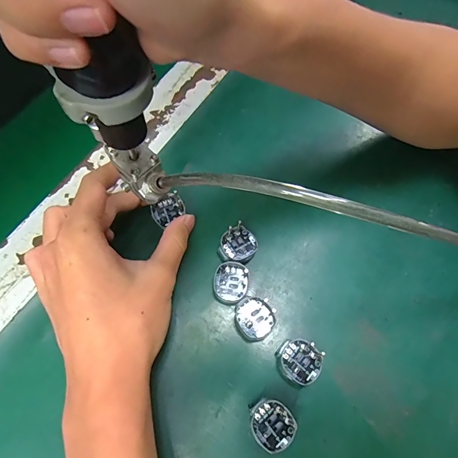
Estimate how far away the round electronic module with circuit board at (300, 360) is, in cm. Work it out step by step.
Opposite edges: (274, 355), (325, 355)
Physical size: about 3.3 cm
Size in the image = 325 - 274 = 51 px
Focal length: about 340 px
Depth = focal length * physical size / size in the image = 340 * 3.3 / 51 = 22.0 cm
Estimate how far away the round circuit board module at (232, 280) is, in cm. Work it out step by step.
Opposite edges: (230, 261), (230, 305)
Physical size: about 3.1 cm
Size in the image = 305 - 261 = 44 px
Depth = focal length * physical size / size in the image = 340 * 3.1 / 44 = 24.0 cm
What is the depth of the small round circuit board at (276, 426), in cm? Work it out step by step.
Opposite edges: (273, 399), (273, 453)
Physical size: about 3.3 cm
Size in the image = 453 - 399 = 54 px
Depth = focal length * physical size / size in the image = 340 * 3.3 / 54 = 20.8 cm
